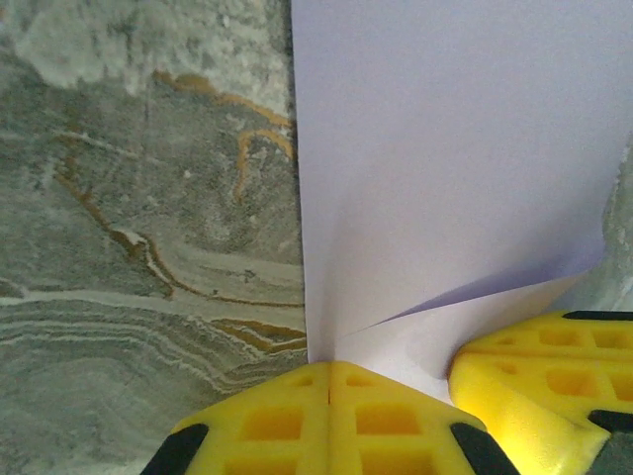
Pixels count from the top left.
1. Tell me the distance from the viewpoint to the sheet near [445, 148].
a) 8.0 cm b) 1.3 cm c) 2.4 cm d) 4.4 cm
a)
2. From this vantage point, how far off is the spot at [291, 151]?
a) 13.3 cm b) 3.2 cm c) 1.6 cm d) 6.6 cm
d)
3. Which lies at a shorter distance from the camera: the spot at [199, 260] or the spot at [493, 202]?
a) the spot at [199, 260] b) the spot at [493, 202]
a)
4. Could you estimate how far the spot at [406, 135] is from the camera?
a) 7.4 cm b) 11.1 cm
a)
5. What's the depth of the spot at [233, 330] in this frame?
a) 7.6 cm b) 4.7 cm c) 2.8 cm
a)
